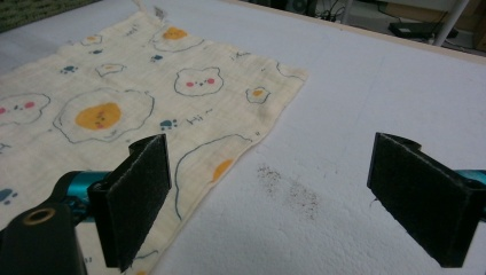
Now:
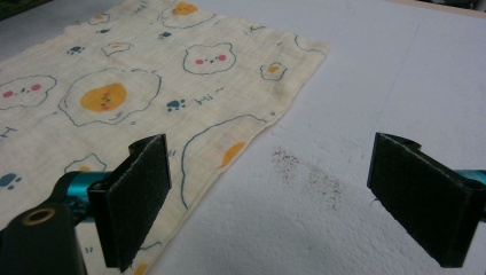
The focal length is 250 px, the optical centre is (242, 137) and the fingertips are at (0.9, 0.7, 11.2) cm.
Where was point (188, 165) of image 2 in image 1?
[181, 180]
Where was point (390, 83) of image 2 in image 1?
[359, 107]
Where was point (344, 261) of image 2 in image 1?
[320, 264]
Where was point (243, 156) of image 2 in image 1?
[231, 172]
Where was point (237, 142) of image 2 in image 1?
[226, 159]
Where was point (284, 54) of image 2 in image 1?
[267, 79]
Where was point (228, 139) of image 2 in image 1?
[218, 156]
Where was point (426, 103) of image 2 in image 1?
[390, 125]
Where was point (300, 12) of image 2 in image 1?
[281, 40]
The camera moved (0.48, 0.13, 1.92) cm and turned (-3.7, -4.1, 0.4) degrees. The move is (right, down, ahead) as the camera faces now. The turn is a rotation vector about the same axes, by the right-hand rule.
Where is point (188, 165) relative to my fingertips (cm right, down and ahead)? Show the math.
Match in image 1: (181, 180)
Lens distortion: small
Without the rotation = (181, 180) rotated by (3.7, 4.1, -0.4) degrees = (200, 163)
Shift in x = 200 - 188 = 12 px
Pixels from centre = 200 - 242 = -42 px
Depth = (focal length × move right - pixels from centre × move ahead) / shift = (250 × 0.48 - (-42) × 1.92) / 12 = (120 - (-80.64)) / 12 = 200.64 / 12 = 16.7 cm
Right of the camera = (x - centre x) × depth / focal length = (188 - 242) × 16.7 / 250 = -3.6 cm
Down from the camera = (y - centre y) × depth / focal length = (165 - 137) × 16.7 / 250 = 1.9 cm
Offset = (right, down, depth) - fingertips = (-3.6, 1.9, 16.7) - (0.9, 0.7, 11.2) = (-4.5, 1.2, 5.5) cm
If I closed now, would that point be between the fingertips? no
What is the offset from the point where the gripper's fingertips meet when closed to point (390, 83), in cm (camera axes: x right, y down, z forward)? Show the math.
Match in image 1: (359, 107)
Lens distortion: small
Without the rotation = (359, 107) rotated by (3.7, 4.1, -0.4) degrees = (383, 88)
Shift in x = 383 - 390 = -7 px, too small to triangulate
Depth by eye ≈ 20.9 cm
Right of the camera = (x - centre x) × depth / focal length = (390 - 242) × 20.9 / 250 = 12.4 cm
Down from the camera = (y - centre y) × depth / focal length = (83 - 137) × 20.9 / 250 = -4.5 cm
Offset = (right, down, depth) - fingertips = (12.4, -4.5, 20.9) - (0.9, 0.7, 11.2) = (11.5, -5.2, 9.7) cm
If I closed now, would that point be between the fingertips? no
